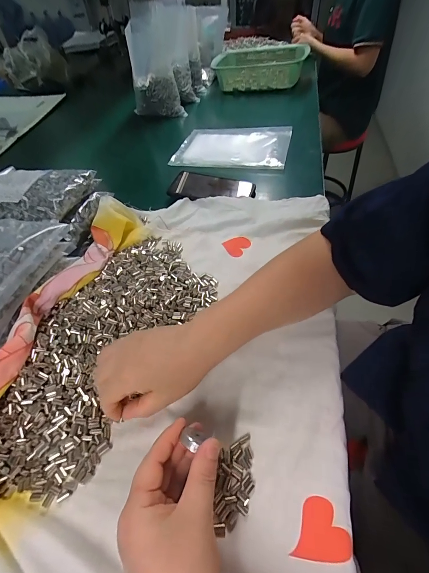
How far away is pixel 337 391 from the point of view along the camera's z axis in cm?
30.5

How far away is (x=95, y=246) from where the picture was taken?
1.467 ft

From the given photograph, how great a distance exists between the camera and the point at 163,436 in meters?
0.23

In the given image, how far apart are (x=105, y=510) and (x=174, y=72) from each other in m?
1.03

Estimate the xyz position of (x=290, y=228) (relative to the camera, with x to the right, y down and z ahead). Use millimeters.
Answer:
(126, -96, 479)

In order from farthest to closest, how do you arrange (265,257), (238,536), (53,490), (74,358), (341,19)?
(341,19)
(265,257)
(74,358)
(53,490)
(238,536)

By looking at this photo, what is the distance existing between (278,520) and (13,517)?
9.00 inches

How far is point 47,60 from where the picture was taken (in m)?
1.06

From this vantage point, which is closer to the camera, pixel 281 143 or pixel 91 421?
pixel 91 421

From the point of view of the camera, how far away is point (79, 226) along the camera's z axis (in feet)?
1.52

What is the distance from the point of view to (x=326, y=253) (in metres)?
0.30

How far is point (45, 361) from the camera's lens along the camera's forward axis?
323mm

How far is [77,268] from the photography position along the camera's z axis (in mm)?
410

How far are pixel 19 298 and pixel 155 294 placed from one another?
0.539ft

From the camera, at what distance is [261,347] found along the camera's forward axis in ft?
1.14

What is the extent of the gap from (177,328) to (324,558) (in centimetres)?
21.6

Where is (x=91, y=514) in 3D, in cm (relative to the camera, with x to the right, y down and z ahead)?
(-10.9, 20.2, 25.5)

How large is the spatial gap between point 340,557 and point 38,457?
0.28 meters

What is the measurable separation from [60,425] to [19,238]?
0.23 metres

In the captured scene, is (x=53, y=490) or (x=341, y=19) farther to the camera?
(x=341, y=19)

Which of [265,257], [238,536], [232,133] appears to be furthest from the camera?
[232,133]

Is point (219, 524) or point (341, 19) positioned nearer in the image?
point (219, 524)

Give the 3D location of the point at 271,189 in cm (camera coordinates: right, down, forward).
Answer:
(11.1, -19.0, 56.4)
